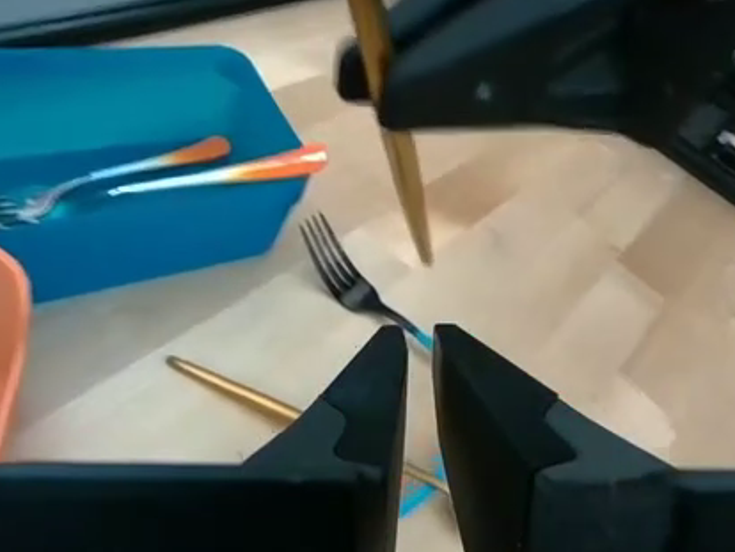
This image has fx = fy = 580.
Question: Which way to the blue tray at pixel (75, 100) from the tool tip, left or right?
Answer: The answer is left.

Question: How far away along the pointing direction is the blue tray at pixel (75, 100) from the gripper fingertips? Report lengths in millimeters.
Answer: Estimated 249 mm.

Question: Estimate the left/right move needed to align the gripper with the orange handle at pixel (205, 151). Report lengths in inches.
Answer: Just about 4.6 in to the left.

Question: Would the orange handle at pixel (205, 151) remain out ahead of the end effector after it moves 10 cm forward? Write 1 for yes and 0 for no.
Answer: 1

